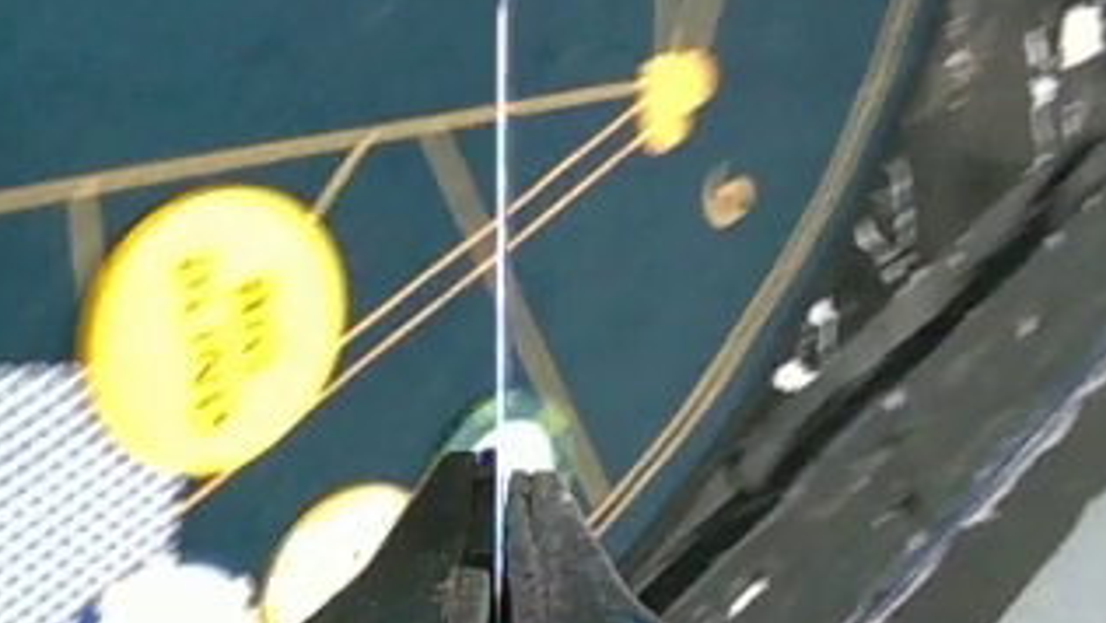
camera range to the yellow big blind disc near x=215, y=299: 26.6 centimeters
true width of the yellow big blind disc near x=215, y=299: 5.3 centimeters
